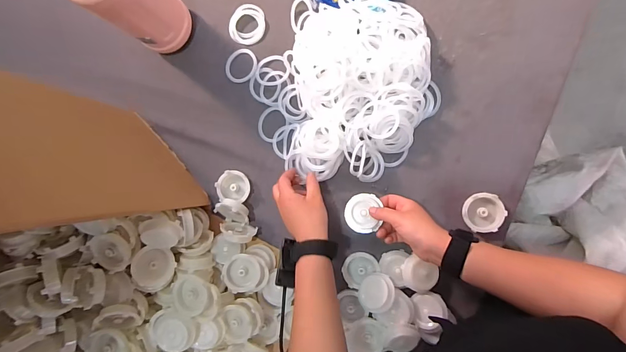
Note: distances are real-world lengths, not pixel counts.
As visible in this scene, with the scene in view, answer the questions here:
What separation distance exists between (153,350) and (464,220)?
20.14 inches

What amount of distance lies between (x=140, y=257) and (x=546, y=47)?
0.670 m

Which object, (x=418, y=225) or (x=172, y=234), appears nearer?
(x=418, y=225)

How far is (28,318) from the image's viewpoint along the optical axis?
45.7 centimetres

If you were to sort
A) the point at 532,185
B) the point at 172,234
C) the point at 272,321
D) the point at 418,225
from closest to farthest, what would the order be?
the point at 418,225 → the point at 172,234 → the point at 272,321 → the point at 532,185

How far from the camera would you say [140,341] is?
19.39 inches

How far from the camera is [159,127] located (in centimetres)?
60.2

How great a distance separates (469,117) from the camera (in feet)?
1.702

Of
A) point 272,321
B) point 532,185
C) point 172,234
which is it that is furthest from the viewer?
point 532,185

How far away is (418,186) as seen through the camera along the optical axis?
0.531m

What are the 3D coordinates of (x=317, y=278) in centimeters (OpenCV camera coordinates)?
(0.5, 13.3, 42.7)

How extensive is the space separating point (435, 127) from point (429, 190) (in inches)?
4.00

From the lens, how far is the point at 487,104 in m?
0.512

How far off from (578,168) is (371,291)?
556mm

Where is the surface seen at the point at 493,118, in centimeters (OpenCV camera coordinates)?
(28.1, -8.9, 51.1)

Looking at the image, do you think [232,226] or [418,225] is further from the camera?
[232,226]

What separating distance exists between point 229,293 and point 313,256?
0.171 meters

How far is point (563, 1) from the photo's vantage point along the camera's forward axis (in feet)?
1.603

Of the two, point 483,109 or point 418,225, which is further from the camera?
point 483,109

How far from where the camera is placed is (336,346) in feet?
1.294

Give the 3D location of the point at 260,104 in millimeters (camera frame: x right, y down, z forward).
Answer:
(-90, -123, 573)

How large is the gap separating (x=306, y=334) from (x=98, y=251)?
1.030ft

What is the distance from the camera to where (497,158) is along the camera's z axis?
0.510m
